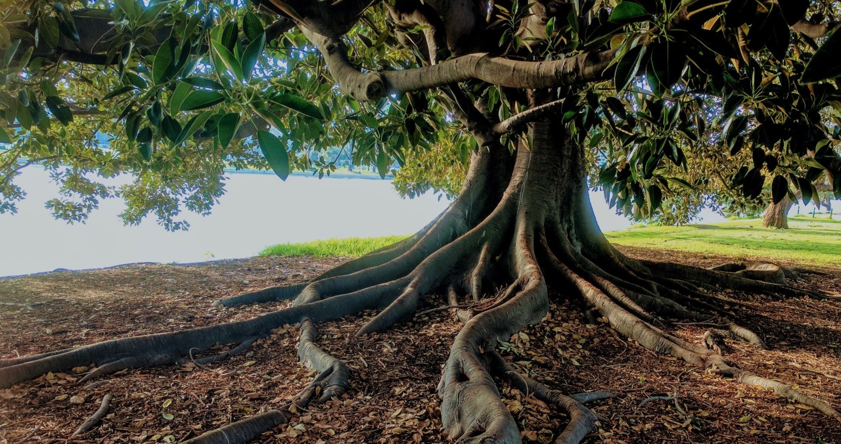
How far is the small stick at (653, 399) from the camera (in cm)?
267.2
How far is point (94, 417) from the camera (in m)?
2.371
